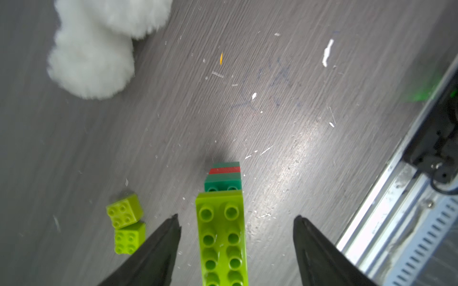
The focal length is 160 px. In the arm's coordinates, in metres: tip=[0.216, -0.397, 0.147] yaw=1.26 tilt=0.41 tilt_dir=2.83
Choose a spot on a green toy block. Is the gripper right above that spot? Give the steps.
Green toy block: at (222, 237)
Where the gripper would land: (233, 222)
Offset right in the picture: about -0.007 m
Offset up in the picture: about -0.011 m
Picture right, in the arm's axes = (cos(yaw), sin(yaw)) = (cos(1.26), sin(1.26)) = (0.306, 0.952)
Picture up, in the arm's axes = (-sin(yaw), cos(yaw)) = (-0.952, 0.306)
Move = offset right * picture right + offset up * picture up = -0.007 * (0.306, 0.952) + (-0.011) * (-0.952, 0.306) = (0.008, -0.010) m
New position = tip + move = (0.216, -0.397) + (0.008, -0.010) = (0.224, -0.407) m
Length of the move = sqrt(0.008^2 + (-0.010)^2) = 0.013 m
Lined up (within 0.02 m)? 0.013 < 0.02, so yes
